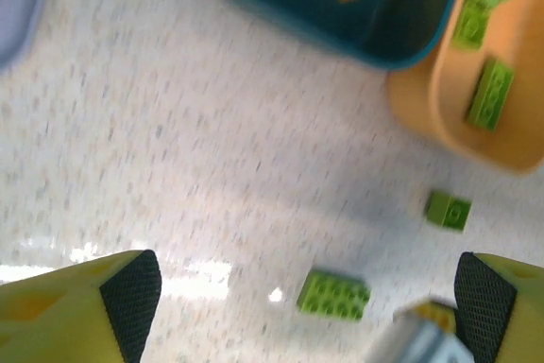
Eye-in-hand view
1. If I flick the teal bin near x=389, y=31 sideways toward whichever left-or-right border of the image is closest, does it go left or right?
right
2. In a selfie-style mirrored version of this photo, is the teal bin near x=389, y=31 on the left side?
yes
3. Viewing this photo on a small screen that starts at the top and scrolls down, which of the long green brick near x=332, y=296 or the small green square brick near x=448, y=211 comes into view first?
the small green square brick
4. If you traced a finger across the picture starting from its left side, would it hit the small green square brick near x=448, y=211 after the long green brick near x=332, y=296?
yes
